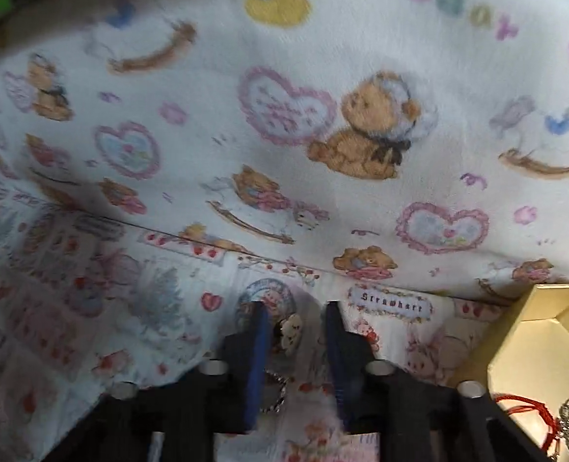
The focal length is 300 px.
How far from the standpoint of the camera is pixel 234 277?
145mm

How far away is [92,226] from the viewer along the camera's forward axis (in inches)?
6.37

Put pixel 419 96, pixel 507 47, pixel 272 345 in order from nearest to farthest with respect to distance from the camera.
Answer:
pixel 507 47, pixel 419 96, pixel 272 345

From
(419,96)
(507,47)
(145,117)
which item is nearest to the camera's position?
(507,47)

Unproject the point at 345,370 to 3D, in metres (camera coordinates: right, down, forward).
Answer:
(0.017, 0.040, 0.078)

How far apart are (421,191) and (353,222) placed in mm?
30

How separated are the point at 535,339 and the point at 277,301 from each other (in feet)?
0.475

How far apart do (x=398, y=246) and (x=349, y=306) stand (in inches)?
1.50

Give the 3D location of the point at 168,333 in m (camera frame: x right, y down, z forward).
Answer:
(-0.055, 0.048, 0.129)

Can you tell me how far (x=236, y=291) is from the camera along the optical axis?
0.142 meters

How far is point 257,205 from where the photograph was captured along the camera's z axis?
0.399 feet

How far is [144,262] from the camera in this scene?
0.150 meters

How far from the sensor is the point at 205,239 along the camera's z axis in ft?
0.509

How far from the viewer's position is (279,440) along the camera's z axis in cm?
10.2

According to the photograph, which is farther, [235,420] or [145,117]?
[145,117]

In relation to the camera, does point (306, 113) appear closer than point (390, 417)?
No

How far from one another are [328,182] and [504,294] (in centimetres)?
11.3

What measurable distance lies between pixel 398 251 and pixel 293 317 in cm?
5.4

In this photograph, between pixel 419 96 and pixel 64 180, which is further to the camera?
pixel 64 180

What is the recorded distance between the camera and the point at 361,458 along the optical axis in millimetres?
95

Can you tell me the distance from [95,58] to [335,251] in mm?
125

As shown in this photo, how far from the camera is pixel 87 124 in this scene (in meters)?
0.103

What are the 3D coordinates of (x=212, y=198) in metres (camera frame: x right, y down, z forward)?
(-0.031, -0.014, 0.126)
